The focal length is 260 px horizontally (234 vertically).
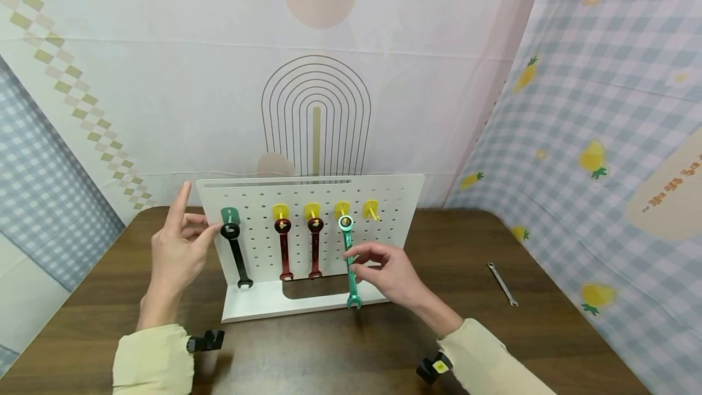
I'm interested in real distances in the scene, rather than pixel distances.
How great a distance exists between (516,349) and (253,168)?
0.682 metres

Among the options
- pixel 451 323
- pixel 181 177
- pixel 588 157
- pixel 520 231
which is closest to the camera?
pixel 451 323

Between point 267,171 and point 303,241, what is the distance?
0.264 metres

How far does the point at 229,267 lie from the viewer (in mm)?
476

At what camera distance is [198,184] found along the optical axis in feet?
1.237

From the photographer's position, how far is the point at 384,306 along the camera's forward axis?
52.9 cm

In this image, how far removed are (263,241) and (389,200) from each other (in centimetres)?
24.1

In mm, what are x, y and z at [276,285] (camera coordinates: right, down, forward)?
(-147, 196, 532)

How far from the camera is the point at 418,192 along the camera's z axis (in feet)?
1.543

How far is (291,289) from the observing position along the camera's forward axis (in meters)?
0.529

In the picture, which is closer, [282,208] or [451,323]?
[451,323]

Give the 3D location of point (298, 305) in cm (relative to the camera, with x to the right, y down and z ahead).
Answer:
(-9.5, 22.4, 49.3)

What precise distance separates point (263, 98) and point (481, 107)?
49.8 centimetres

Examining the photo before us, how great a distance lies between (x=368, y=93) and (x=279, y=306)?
0.512 m

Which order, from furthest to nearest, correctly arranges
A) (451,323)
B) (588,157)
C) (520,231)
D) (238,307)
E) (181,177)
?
(520,231) → (181,177) → (588,157) → (238,307) → (451,323)

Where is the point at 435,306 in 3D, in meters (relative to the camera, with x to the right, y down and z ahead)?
(0.119, 0.165, 0.361)

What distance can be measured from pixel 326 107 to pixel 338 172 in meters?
0.188

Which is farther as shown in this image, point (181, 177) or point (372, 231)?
point (181, 177)

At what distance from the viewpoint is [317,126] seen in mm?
605

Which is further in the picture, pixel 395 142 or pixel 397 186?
pixel 395 142

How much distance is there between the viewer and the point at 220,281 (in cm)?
54.9

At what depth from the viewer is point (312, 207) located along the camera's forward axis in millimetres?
445

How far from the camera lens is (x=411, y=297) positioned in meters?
0.364
